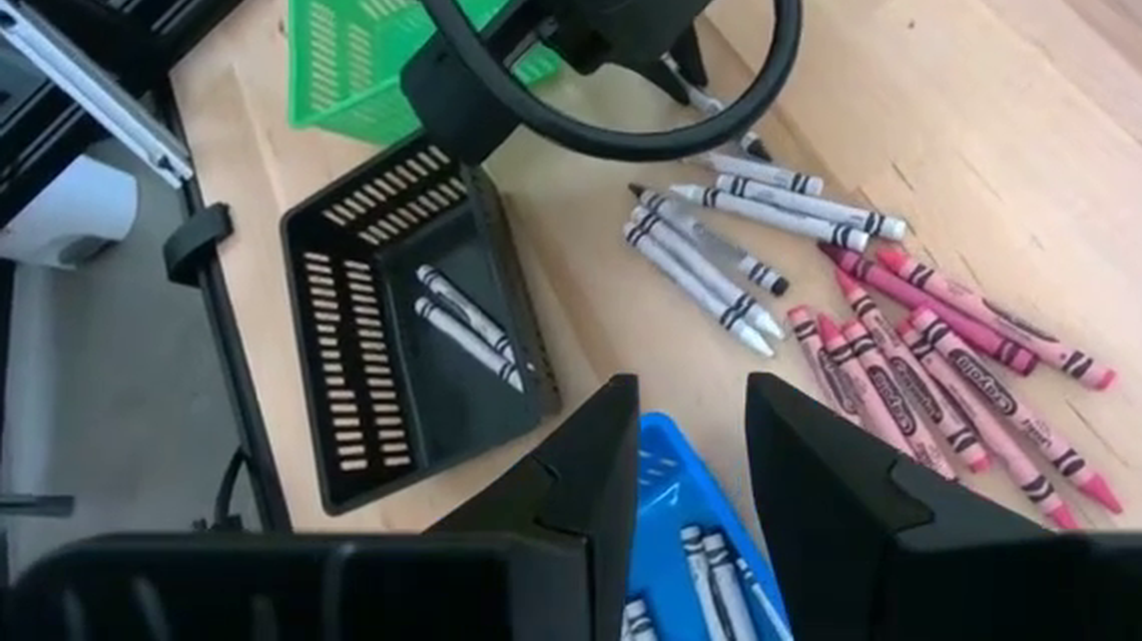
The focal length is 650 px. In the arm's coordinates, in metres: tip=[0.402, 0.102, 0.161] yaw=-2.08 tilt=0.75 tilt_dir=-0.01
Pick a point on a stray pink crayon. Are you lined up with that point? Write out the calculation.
Stray pink crayon: pixel (1088, 371)
Where the gripper would land if lowered vertically: (833, 440)
Error right in the image: about 0.089 m
Error up in the image: about 0.021 m
Image right, in the arm's axes = (cos(yaw), sin(yaw)) = (cos(-2.08), sin(-2.08)) = (-0.487, -0.873)
Image up, in the arm's axes = (-sin(yaw), cos(yaw)) = (0.873, -0.487)
Move = error right * image right + error up * image up = 0.089 * (-0.487, -0.873) + 0.021 * (0.873, -0.487) = (-0.025, -0.088) m
New position = tip + move = (0.402, 0.102) + (-0.025, -0.088) = (0.377, 0.014) m
Distance to move = sqrt((-0.025)^2 + (-0.088)^2) = 0.091 m
Lined up (within 0.02 m)? 0.091 >= 0.02, so no
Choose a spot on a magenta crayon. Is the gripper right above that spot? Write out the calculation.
Magenta crayon: pixel (1034, 483)
Where the gripper would land if lowered vertically: (833, 440)
Error right in the image: about 0.067 m
Error up in the image: about -0.017 m
Image right, in the arm's axes = (cos(yaw), sin(yaw)) = (cos(-2.08), sin(-2.08)) = (-0.487, -0.873)
Image up, in the arm's axes = (-sin(yaw), cos(yaw)) = (0.873, -0.487)
Move = error right * image right + error up * image up = 0.067 * (-0.487, -0.873) + (-0.017) * (0.873, -0.487) = (-0.047, -0.050) m
New position = tip + move = (0.402, 0.102) + (-0.047, -0.050) = (0.355, 0.052) m
Distance to move = sqrt((-0.047)^2 + (-0.050)^2) = 0.069 m
Lined up (within 0.02 m)? 0.069 >= 0.02, so no
